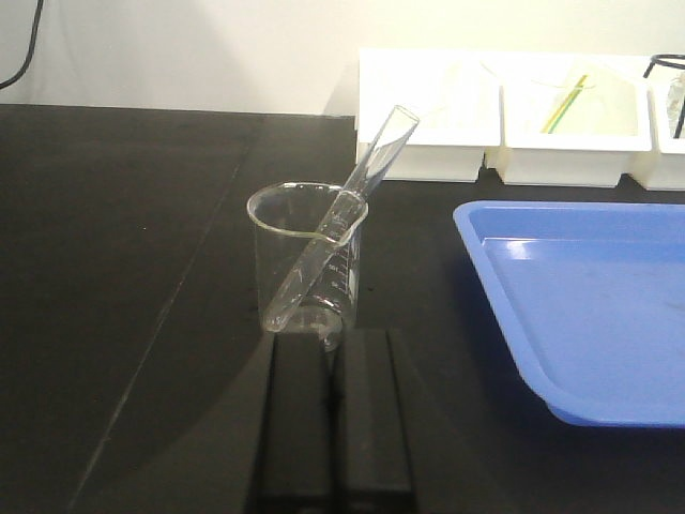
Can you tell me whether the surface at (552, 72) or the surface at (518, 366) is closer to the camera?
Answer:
The surface at (518, 366)
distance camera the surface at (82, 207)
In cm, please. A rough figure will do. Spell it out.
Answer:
Fifty-five centimetres
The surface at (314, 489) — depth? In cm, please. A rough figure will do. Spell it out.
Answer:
Seven centimetres
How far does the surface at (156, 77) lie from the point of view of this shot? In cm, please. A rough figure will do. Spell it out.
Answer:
Eighty-four centimetres
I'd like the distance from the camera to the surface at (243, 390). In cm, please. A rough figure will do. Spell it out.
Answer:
Nine centimetres
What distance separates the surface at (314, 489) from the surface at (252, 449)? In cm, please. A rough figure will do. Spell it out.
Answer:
One centimetre
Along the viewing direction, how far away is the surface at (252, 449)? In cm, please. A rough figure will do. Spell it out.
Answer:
Seven centimetres
